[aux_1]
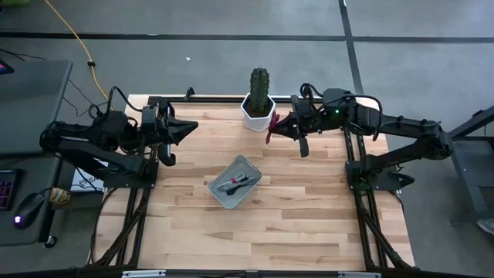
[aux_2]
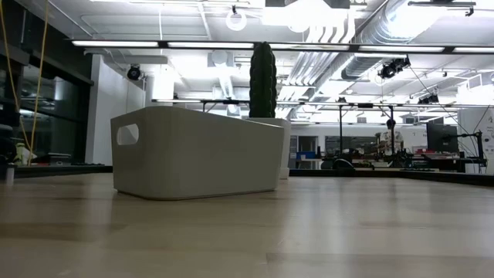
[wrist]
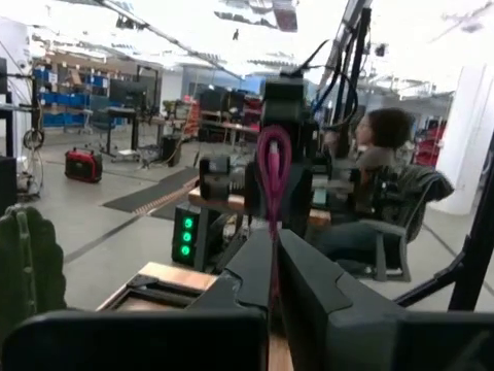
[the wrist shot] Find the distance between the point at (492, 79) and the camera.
14 feet
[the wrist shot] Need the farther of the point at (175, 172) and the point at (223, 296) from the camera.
the point at (175, 172)
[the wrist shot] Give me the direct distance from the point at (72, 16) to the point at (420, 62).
18 feet
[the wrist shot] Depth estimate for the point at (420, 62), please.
16 feet
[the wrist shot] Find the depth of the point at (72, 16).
17 feet
